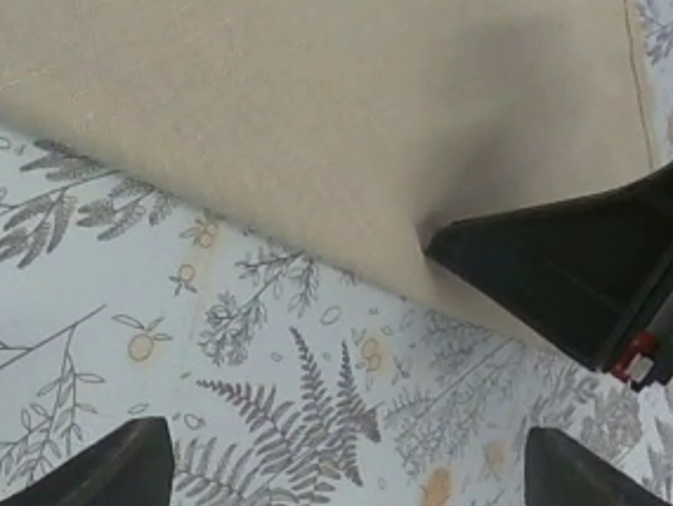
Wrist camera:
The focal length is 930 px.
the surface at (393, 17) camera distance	350mm
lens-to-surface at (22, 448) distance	255mm
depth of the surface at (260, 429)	320mm
